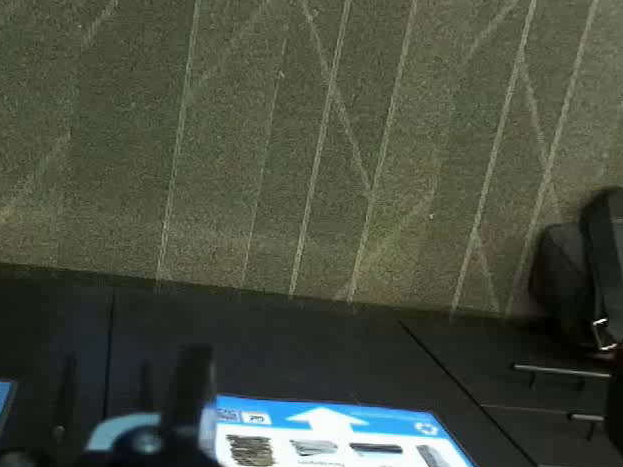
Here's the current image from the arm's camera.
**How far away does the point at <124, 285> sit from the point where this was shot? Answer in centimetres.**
It's 114.2 centimetres away.

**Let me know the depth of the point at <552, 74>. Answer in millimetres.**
1235 millimetres, roughly.

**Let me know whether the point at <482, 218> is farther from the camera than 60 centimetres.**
yep

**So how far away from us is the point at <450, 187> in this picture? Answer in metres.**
The point at <450, 187> sits about 1.247 metres away.

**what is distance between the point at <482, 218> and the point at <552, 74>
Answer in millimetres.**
They're about 258 millimetres apart.

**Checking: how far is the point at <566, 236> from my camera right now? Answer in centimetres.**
That's 127.5 centimetres.

